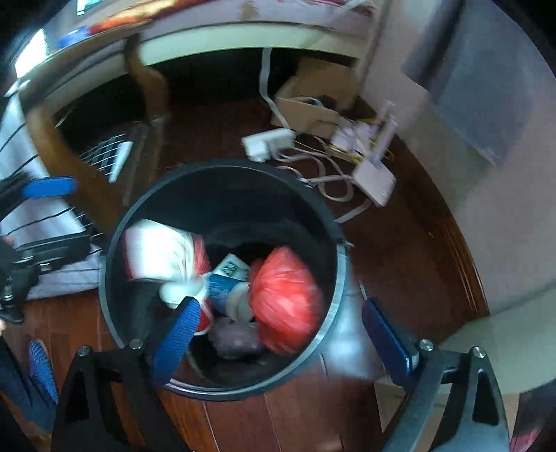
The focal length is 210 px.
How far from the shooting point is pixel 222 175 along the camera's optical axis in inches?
9.41

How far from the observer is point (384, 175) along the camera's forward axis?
1.770ft

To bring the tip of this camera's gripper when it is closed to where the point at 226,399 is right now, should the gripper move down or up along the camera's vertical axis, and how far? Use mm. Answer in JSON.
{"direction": "down", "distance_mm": 80}

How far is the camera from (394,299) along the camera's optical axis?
1.367 ft

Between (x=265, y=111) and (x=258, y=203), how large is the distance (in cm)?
60.1

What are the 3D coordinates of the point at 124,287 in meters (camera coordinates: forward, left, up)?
(0.186, 0.172, -0.053)

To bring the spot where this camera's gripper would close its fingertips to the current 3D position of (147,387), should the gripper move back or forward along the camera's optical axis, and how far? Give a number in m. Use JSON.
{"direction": "back", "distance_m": 0.083}

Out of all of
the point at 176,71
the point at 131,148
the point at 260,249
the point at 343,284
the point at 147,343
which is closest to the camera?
the point at 147,343

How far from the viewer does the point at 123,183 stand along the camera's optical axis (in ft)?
1.296

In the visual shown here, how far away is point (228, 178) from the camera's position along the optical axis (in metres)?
0.244

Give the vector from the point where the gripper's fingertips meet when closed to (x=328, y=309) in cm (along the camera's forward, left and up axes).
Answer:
(3.3, -3.8, -1.9)

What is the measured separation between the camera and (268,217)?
0.287 m

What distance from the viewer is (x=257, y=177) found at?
236mm

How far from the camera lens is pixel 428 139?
471 millimetres

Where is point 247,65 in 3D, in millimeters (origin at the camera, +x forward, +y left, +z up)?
(621, 127, 681)

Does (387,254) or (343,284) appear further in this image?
(387,254)

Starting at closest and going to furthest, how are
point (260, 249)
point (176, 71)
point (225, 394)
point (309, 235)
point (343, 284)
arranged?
point (225, 394)
point (343, 284)
point (309, 235)
point (260, 249)
point (176, 71)

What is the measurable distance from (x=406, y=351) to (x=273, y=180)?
0.207 m

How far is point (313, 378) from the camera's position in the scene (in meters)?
0.338

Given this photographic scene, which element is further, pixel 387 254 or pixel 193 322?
pixel 387 254

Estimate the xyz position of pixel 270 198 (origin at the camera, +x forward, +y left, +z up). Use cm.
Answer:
(25.6, 1.1, 5.1)

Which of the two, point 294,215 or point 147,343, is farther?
point 294,215

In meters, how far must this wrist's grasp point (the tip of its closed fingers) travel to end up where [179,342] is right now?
0.068

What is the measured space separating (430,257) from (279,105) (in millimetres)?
621

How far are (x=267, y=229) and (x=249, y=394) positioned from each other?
0.221m

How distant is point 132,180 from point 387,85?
0.856m

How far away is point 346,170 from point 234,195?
0.409 metres
